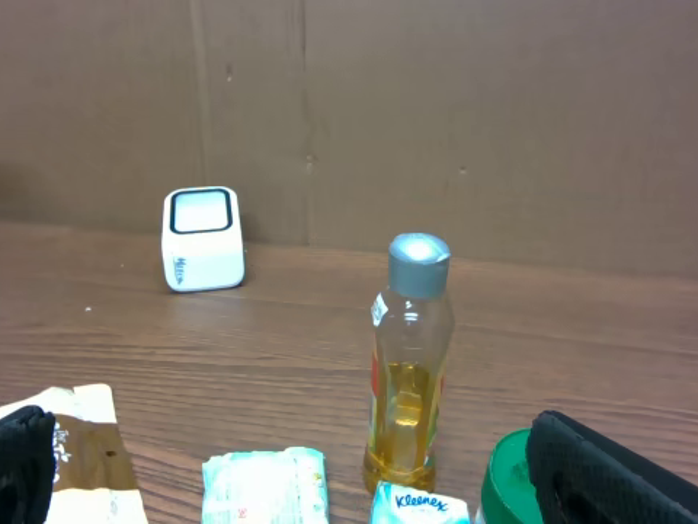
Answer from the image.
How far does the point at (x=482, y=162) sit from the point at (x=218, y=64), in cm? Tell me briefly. That's roughly 34.4cm.
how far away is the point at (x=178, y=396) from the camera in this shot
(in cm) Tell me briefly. It's roughly 36.9cm from the lens.
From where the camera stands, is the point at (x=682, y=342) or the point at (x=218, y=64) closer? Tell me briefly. Should be the point at (x=682, y=342).
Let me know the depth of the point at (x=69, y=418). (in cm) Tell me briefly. Maybe 31.2cm.
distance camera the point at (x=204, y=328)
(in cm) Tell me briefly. The depth is 46.1cm.
